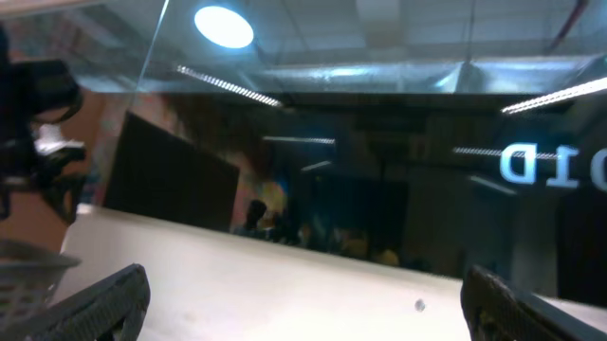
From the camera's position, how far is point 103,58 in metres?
1.09

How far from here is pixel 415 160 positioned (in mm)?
930

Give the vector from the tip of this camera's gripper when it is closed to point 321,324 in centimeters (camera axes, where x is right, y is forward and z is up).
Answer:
(4.6, 56.9, -30.1)

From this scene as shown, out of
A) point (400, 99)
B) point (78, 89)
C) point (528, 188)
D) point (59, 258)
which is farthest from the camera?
point (400, 99)

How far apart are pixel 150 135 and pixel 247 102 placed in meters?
0.38

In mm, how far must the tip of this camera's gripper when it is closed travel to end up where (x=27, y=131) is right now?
466

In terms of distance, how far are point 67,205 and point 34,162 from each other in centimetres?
7.2

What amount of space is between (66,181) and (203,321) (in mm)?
494

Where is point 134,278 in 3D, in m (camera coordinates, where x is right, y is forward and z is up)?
(-0.048, 0.087, -0.031)

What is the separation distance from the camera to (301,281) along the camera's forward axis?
2.312ft

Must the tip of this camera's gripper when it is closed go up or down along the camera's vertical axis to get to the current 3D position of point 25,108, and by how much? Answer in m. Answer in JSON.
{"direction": "up", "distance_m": 0.112}

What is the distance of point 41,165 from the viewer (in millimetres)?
409

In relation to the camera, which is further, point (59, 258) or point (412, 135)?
point (412, 135)

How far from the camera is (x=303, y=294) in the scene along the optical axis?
69.5 cm

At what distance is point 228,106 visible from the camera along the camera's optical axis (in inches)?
43.78

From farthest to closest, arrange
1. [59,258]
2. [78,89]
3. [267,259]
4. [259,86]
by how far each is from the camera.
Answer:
[259,86] > [267,259] > [59,258] > [78,89]

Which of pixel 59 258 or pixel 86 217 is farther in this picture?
pixel 86 217

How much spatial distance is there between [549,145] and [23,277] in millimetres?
1225

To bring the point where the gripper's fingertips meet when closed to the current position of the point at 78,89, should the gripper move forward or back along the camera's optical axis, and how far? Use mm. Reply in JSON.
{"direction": "forward", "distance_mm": 347}

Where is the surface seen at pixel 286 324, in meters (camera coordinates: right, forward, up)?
(-0.031, 0.688, -0.349)

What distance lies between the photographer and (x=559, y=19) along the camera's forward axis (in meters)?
0.72

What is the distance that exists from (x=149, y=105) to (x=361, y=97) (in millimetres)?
809

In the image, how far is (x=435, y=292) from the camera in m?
0.61

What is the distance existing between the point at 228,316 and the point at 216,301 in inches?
1.89

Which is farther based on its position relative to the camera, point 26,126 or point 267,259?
point 267,259

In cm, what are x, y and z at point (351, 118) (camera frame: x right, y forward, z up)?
(16.6, 101.2, 16.6)

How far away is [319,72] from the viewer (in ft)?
3.28
